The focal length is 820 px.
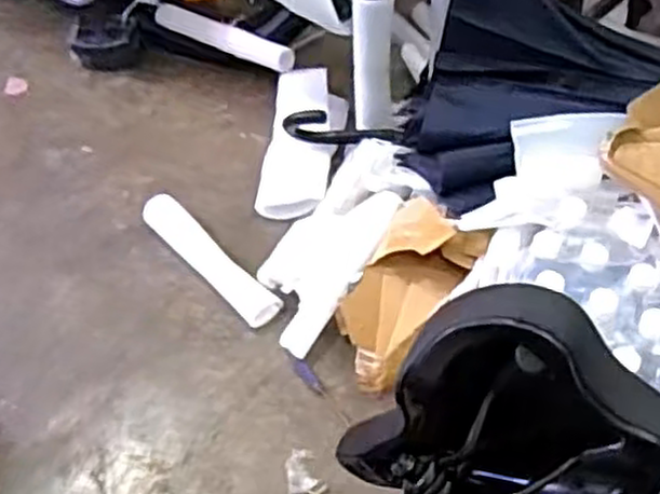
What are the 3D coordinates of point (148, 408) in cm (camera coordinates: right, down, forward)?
(-22.2, 20.5, 107.8)

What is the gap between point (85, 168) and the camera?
137.4 centimetres

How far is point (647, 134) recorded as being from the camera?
0.953 metres

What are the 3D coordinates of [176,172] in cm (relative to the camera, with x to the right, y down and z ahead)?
(-23.2, -11.5, 136.2)

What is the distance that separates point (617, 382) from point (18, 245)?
3.530ft

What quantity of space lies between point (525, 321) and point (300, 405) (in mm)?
722

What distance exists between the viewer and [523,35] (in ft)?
3.818

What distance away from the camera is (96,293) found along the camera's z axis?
1.209m

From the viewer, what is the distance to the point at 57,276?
1.242 metres

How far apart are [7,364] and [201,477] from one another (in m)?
0.307

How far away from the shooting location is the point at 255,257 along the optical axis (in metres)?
1.205

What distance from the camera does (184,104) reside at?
1.444 meters

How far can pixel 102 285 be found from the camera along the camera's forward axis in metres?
1.221

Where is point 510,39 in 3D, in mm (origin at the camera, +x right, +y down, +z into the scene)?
(262, -299, 1172)

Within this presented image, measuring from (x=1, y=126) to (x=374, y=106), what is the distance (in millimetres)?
617

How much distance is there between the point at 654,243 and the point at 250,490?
22.07 inches

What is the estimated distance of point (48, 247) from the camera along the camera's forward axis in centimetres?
128.5
